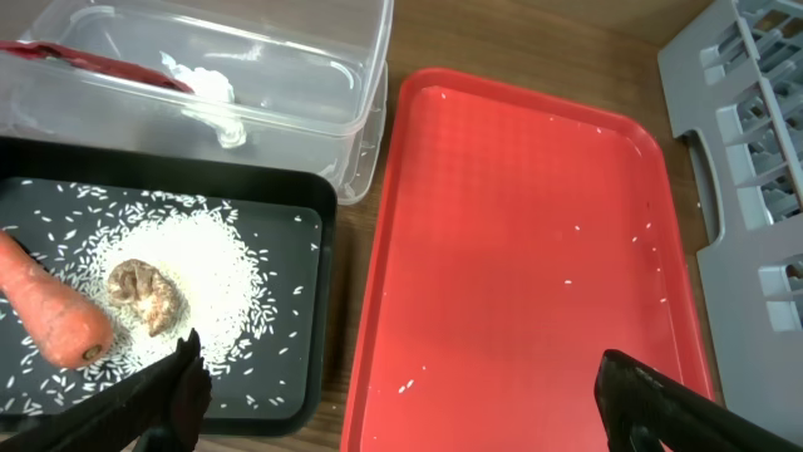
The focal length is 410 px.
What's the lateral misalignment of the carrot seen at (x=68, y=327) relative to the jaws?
Left: 197 mm
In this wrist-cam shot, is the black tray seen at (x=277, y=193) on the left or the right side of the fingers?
Left
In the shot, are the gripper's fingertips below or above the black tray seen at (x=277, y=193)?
Below
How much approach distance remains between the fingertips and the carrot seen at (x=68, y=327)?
117 mm
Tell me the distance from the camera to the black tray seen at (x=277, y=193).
330 mm
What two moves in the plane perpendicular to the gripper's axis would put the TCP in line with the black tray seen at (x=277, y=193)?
Left: 100 mm / down: 49 mm
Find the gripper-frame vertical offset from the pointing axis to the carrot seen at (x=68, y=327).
Down: 86 mm
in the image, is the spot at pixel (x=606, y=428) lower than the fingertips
Yes
